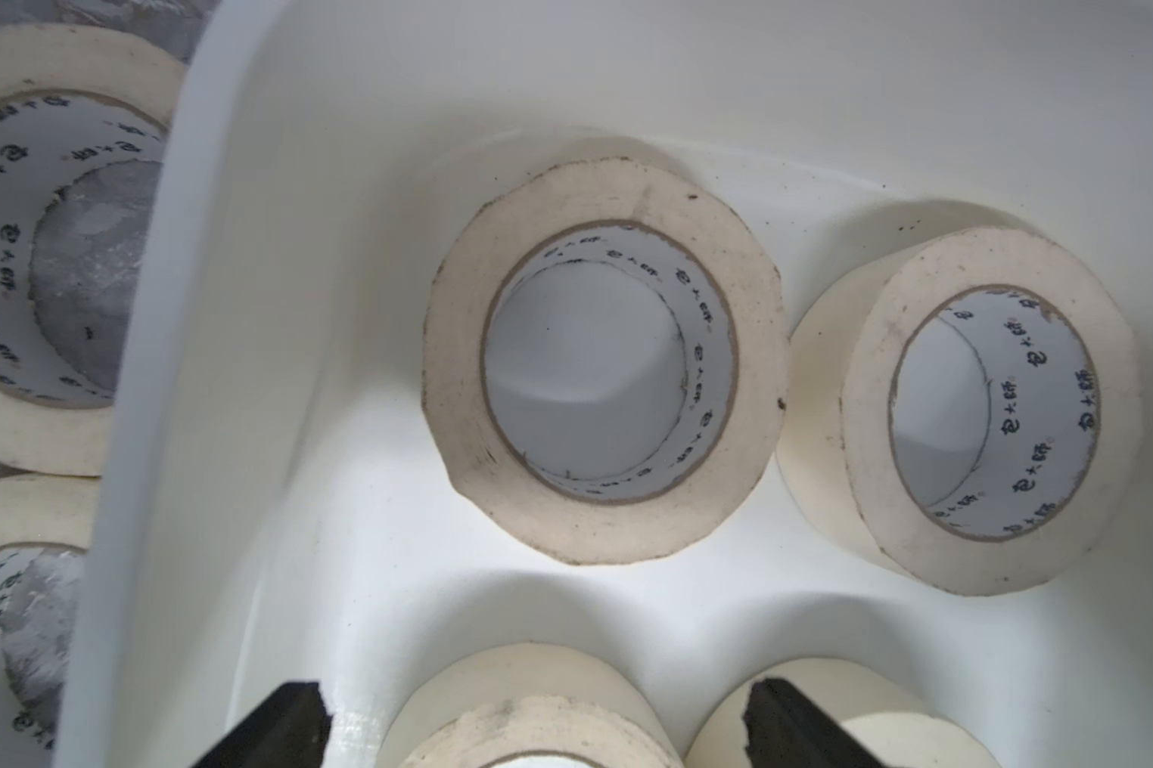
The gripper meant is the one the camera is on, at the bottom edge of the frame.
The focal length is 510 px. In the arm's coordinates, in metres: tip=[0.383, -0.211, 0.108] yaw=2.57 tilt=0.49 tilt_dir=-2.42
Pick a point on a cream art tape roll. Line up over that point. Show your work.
Cream art tape roll: pixel (963, 423)
Spot straight below the gripper: (500, 572)
Error right in the picture: about 0.189 m
Error up in the picture: about 0.052 m
Picture right, in the arm's axes = (cos(yaw), sin(yaw)) = (cos(2.57), sin(2.57)) = (-0.841, 0.541)
Picture up, in the arm's axes = (-sin(yaw), cos(yaw)) = (-0.541, -0.841)
Move = error right * picture right + error up * picture up = 0.189 * (-0.841, 0.541) + 0.052 * (-0.541, -0.841) = (-0.187, 0.059) m
Target = tip + move = (0.383, -0.211) + (-0.187, 0.059) = (0.196, -0.152) m
Length of the move = sqrt((-0.187)^2 + 0.059^2) = 0.196 m
Already lined up (within 0.02 m)? 0.196 >= 0.02, so no
